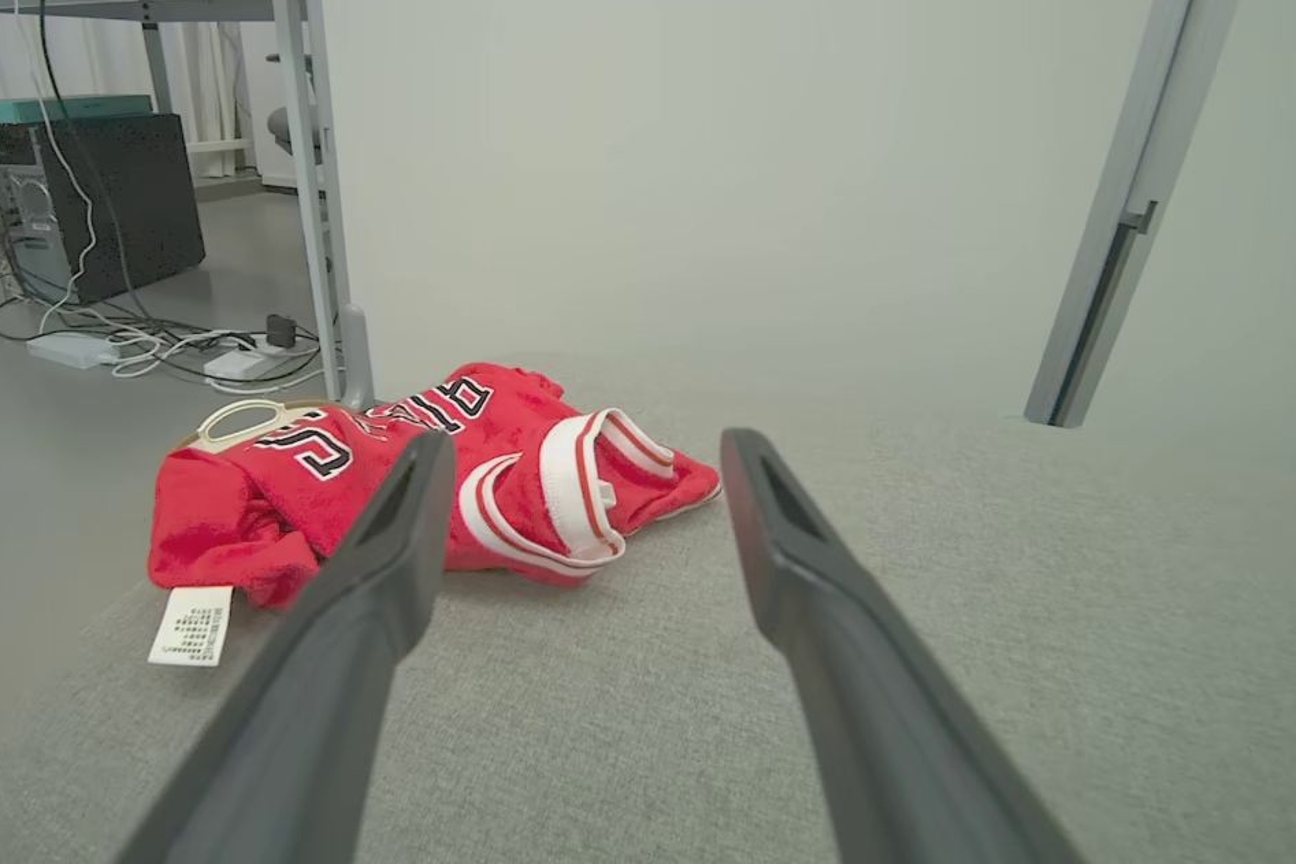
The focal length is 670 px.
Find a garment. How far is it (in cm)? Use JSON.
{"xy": [569, 478], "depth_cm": 27.7}
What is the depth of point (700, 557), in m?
0.324
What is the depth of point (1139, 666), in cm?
26.8
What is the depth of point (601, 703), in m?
0.254
